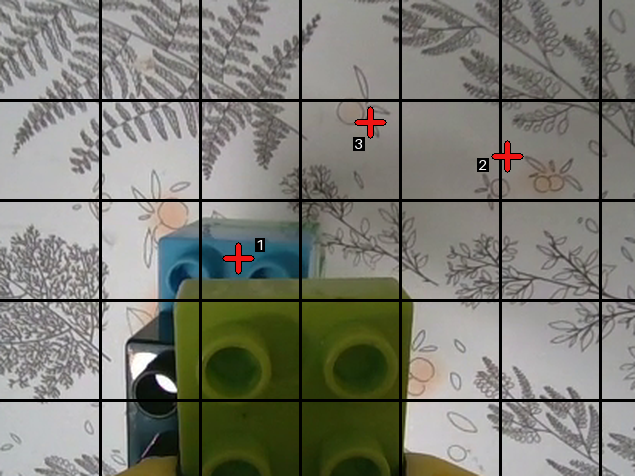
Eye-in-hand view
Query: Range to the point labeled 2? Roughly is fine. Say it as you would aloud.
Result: one hundred ninety-one millimetres
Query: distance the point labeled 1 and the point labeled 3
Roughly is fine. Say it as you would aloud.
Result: eighty-six millimetres
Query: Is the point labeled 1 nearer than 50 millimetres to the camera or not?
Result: no
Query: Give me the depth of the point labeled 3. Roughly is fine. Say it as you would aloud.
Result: one hundred ninety-two millimetres
